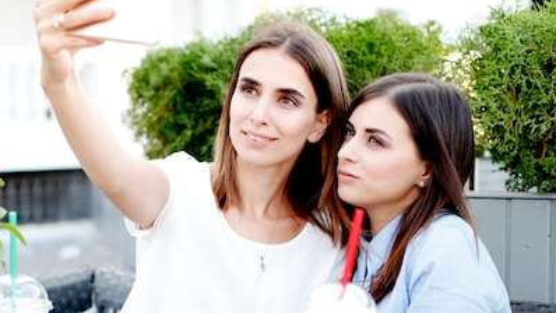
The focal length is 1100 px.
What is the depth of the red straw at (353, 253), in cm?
160.3
